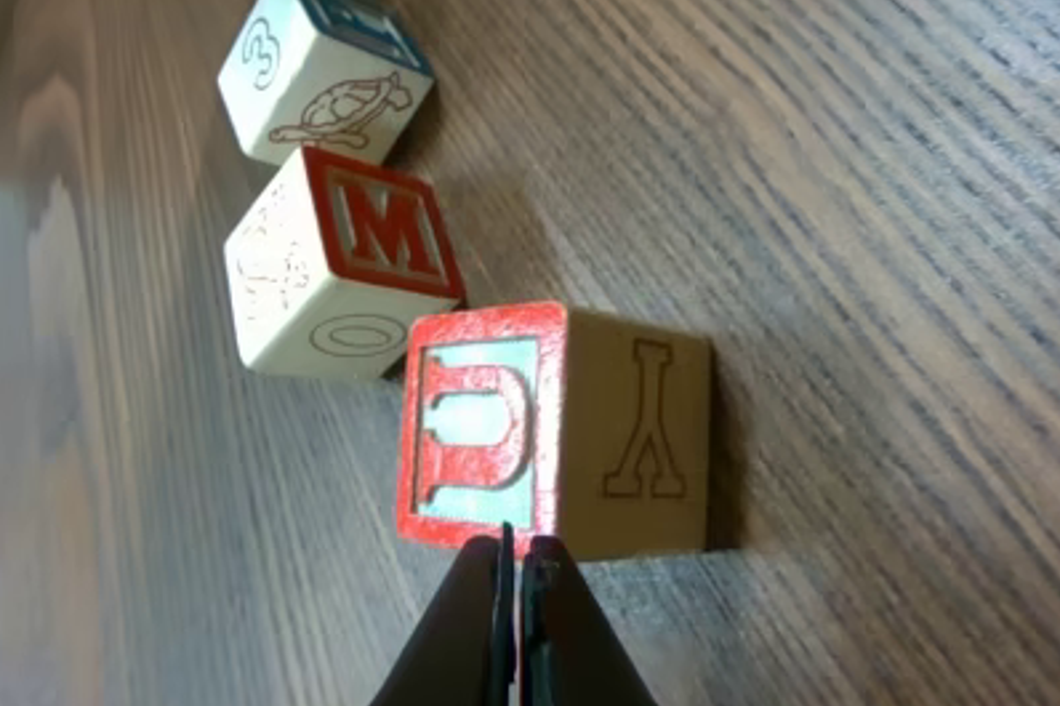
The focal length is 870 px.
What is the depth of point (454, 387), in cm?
11.2
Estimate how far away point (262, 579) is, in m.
0.19
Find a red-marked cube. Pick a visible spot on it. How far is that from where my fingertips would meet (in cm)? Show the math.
Where the fingertips would meet: at (514, 576), depth ≈ 9.5 cm
Red-marked cube: at (557, 392), depth ≈ 9.9 cm
Ahead = object depth - fingertip depth = 9.9 - 9.5 = 0.4 cm
Right of the fingertips ≈ 0.5 cm
Down from the fingertips ≈ -1.9 cm
Distance = sqrt(ahead^2 + right^2 + down^2) = sqrt(0.4^2 + 0.5^2 + (-1.9)^2) = 2.0 cm
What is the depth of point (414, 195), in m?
0.17
